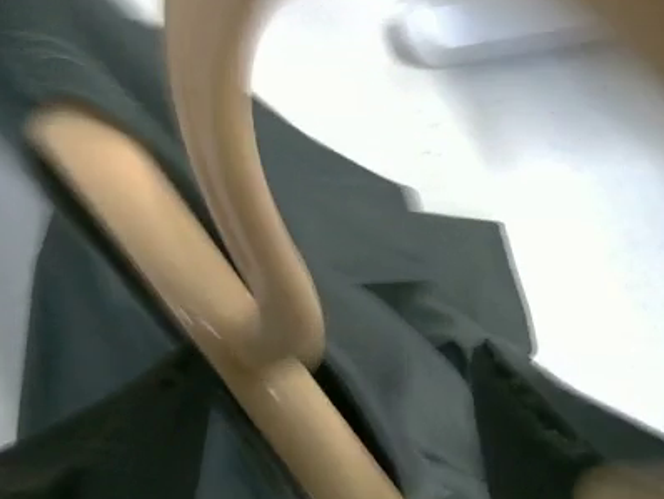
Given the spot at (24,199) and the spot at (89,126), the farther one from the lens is the spot at (24,199).
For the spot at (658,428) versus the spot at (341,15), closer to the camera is the spot at (658,428).
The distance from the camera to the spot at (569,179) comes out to 14.6 in.
